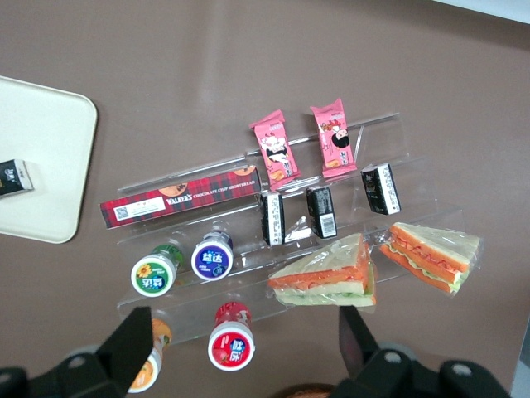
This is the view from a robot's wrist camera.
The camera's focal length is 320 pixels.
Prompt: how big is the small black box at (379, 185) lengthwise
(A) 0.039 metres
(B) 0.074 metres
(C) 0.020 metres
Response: (B)

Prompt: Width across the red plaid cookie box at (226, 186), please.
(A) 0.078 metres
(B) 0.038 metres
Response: (B)

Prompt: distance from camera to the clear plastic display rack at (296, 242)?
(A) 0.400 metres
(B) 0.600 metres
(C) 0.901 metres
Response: (B)

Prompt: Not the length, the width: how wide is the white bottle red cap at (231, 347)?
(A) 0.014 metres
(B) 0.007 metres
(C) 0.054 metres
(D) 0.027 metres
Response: (C)

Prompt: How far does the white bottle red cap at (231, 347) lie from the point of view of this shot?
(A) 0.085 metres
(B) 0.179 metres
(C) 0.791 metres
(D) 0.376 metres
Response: (D)

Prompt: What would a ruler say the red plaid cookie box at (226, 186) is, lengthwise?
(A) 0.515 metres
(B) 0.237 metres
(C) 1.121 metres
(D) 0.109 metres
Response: (B)

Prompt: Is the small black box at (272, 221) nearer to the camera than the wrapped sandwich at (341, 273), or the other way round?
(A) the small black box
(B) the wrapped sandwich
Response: (B)

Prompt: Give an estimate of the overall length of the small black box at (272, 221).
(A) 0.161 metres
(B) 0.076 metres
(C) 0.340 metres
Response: (B)

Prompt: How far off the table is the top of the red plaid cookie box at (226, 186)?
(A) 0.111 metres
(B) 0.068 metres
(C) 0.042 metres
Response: (A)

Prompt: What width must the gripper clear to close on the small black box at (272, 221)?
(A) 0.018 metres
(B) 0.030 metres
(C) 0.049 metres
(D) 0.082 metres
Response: (B)

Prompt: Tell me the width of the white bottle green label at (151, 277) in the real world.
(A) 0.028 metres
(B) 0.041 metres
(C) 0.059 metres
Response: (B)

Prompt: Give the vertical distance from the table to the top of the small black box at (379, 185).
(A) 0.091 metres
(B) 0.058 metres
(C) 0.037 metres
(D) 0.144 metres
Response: (D)

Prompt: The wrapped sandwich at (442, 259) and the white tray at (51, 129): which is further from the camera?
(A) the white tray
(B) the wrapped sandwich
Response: (A)

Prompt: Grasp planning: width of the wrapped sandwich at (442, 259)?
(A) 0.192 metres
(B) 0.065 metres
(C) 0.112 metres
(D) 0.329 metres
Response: (C)

